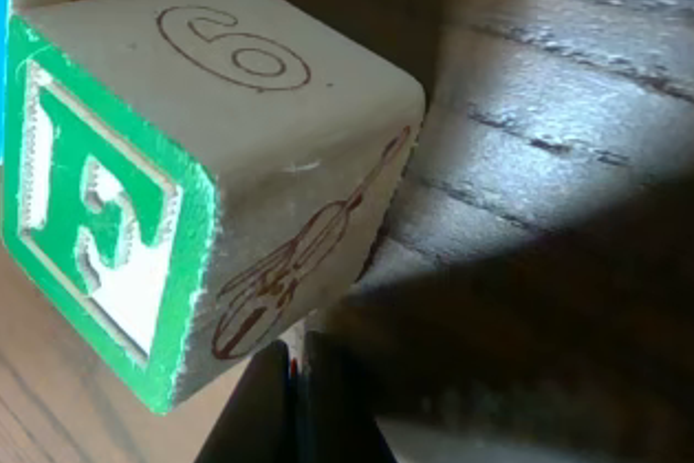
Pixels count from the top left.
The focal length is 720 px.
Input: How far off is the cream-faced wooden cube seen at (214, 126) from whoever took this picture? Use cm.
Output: It's 5.8 centimetres away.
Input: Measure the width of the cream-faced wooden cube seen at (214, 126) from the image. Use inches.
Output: 1.6 inches
